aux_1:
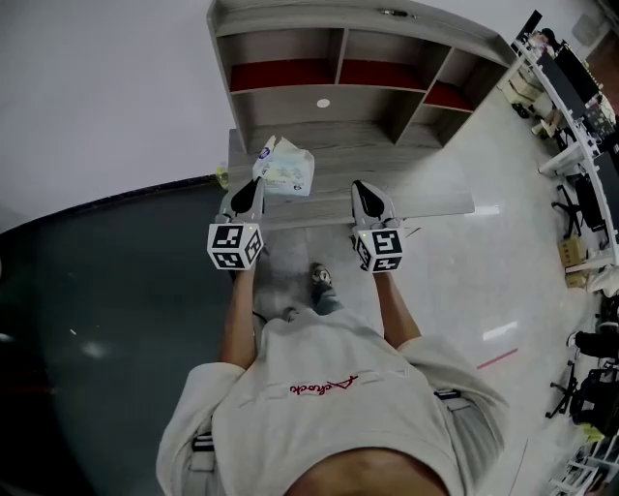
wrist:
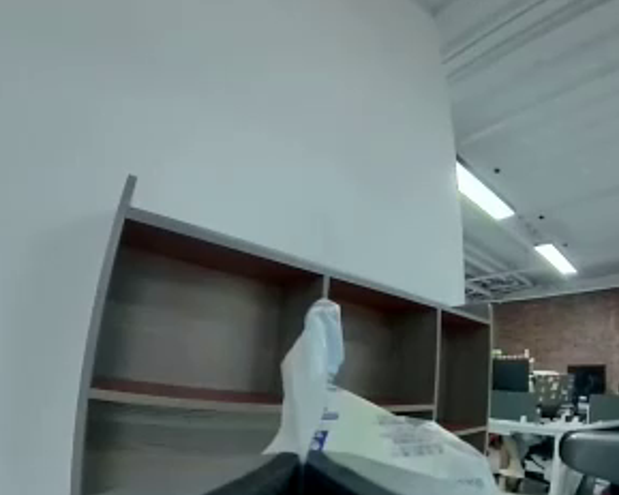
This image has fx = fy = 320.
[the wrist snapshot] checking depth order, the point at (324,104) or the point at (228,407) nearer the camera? point at (228,407)
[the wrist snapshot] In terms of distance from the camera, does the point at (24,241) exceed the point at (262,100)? No.
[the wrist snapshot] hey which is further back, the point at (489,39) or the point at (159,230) point at (489,39)
